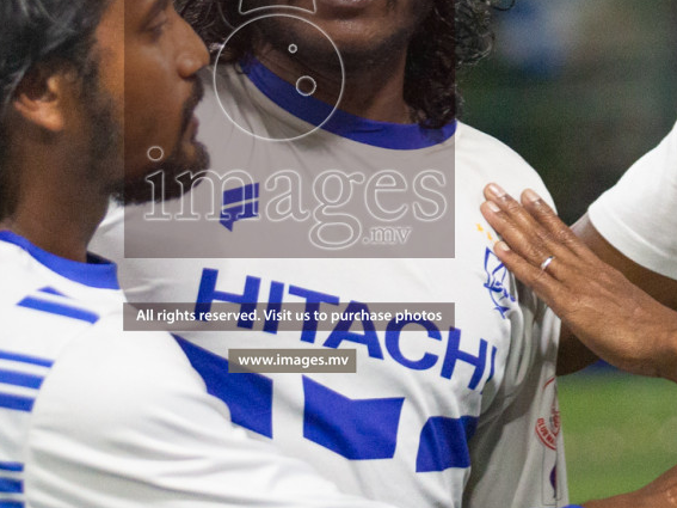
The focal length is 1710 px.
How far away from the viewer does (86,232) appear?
6.60ft

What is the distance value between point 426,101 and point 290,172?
0.27 metres

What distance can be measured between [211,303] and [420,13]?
56 cm

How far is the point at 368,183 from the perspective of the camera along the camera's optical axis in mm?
2420

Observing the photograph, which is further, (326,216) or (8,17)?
(326,216)

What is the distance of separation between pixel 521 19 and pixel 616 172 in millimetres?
6742

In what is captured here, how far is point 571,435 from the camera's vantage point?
10869 millimetres

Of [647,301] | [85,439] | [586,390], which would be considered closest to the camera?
[85,439]

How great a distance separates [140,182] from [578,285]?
59 centimetres

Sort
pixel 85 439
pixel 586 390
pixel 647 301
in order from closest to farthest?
1. pixel 85 439
2. pixel 647 301
3. pixel 586 390

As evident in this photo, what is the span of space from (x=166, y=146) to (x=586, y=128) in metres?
12.6

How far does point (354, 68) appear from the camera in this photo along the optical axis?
8.02 feet

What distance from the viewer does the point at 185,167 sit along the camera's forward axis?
2176 millimetres

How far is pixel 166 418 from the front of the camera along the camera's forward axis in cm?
173

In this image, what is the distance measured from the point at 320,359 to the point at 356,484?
172 mm

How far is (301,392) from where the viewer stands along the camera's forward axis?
228cm

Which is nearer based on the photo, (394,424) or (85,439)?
(85,439)

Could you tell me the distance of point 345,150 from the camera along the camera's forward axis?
2425mm

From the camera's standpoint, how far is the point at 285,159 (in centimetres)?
241

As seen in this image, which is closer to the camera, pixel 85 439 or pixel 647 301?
pixel 85 439

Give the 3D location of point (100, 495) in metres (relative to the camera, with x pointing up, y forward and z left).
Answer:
(-0.24, 1.74, 0.24)

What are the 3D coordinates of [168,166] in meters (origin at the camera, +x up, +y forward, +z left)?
(0.11, 2.12, 0.21)

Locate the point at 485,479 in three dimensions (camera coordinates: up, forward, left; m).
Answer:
(-0.33, 2.53, -0.21)
